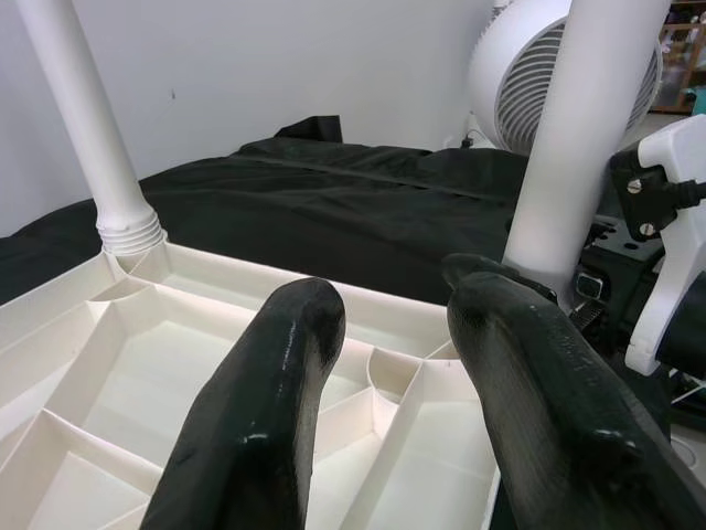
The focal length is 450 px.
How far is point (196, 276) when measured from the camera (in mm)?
376

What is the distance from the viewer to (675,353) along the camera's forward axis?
193 mm

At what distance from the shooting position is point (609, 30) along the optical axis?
195 mm

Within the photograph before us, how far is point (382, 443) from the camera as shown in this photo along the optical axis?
0.790 ft

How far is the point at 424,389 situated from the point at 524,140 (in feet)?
1.849

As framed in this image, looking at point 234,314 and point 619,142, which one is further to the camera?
point 234,314

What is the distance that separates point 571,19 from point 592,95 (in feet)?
0.124

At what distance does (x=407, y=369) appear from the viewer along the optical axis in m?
0.259

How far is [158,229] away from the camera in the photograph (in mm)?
362

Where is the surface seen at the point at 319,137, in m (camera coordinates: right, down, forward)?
(-0.072, -0.236, 0.828)

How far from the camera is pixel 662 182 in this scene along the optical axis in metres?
0.186

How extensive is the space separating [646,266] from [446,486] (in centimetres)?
14.2

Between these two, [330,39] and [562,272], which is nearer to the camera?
[562,272]

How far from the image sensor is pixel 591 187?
0.223 metres

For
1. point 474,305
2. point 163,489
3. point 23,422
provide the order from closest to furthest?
1. point 163,489
2. point 474,305
3. point 23,422

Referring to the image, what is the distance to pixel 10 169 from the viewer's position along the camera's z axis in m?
0.465

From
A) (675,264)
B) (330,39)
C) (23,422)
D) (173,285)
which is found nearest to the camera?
(675,264)

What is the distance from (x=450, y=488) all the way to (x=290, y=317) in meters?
0.176

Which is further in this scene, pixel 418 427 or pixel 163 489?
pixel 418 427

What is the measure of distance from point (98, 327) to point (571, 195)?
30.9 centimetres

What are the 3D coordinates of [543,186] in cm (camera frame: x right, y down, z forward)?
(9.7, -4.2, 23.5)

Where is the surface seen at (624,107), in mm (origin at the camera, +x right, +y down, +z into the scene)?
(123, -73, 206)

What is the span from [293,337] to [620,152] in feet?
0.652
